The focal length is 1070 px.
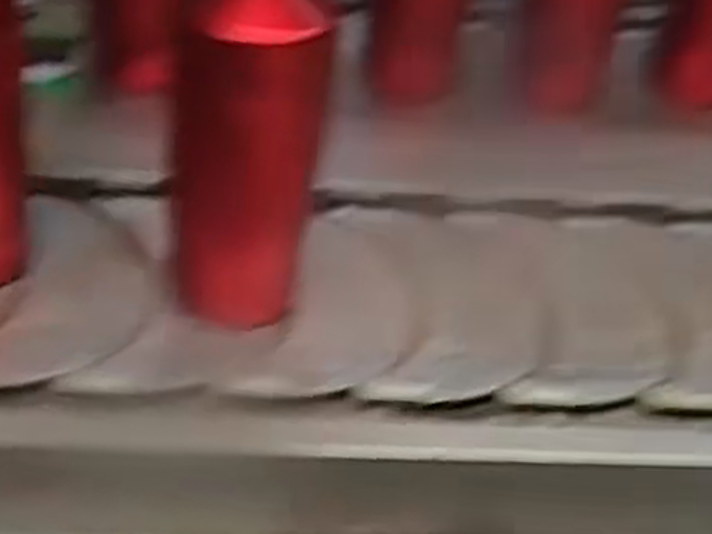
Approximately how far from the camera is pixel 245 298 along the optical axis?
23.05 inches

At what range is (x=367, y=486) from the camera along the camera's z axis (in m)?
0.532

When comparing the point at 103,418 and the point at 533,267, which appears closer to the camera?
the point at 103,418

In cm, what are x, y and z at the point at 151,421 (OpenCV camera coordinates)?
(-10.3, 7.8, 53.6)

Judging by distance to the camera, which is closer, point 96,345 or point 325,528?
point 325,528

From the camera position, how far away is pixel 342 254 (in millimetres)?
663

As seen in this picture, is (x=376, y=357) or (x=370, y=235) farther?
(x=370, y=235)

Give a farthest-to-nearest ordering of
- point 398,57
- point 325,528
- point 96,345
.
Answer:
1. point 398,57
2. point 96,345
3. point 325,528

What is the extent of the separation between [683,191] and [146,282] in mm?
385

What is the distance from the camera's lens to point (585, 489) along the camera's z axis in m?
0.567

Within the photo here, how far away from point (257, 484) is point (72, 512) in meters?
0.093

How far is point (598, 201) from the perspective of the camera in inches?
29.09

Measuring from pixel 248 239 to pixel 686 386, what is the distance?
25.2cm

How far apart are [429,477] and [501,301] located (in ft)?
0.492

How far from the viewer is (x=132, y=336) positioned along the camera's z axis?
588 millimetres

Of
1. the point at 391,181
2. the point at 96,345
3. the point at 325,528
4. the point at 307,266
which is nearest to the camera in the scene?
the point at 325,528

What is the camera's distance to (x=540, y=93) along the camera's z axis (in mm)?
820

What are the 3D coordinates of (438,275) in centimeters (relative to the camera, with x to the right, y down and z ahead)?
(5.0, 0.5, 66.7)

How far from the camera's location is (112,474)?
52.3 cm

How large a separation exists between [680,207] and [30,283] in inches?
17.26

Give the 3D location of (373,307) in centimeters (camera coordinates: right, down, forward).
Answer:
(1.0, 2.3, 62.5)

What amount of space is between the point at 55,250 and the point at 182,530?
190 mm

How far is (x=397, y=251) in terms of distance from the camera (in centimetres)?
67.7
